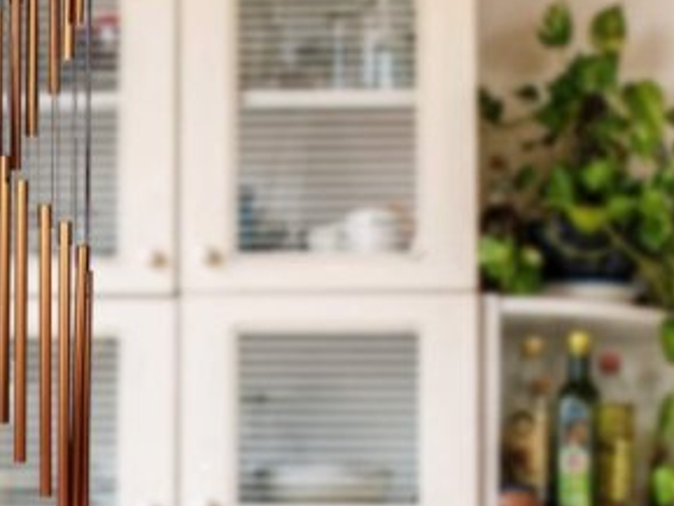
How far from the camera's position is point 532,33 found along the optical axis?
16.1ft

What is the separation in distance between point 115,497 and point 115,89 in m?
0.65

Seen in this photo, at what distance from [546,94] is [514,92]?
0.19 ft

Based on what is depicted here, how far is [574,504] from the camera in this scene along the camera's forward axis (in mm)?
4585

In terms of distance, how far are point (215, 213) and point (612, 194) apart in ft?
2.10

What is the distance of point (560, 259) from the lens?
4614 millimetres

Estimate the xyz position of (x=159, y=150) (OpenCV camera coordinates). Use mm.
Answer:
(-281, -163, 4516)

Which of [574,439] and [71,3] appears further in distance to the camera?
[574,439]

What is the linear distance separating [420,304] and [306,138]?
324 millimetres

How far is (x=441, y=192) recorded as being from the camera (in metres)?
4.50

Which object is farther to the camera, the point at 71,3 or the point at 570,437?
the point at 570,437

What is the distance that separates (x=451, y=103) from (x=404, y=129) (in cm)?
9

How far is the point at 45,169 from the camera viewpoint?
448cm

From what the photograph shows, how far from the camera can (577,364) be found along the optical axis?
4661 mm

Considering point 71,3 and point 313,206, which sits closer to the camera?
point 71,3

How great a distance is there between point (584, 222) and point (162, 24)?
746 millimetres

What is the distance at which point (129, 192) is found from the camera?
4510mm

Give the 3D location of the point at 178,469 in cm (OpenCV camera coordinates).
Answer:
(-25, 34, 450)

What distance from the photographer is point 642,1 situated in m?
4.92

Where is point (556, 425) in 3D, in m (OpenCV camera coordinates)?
(0.36, 0.28, 4.69)

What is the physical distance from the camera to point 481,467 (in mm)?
4516
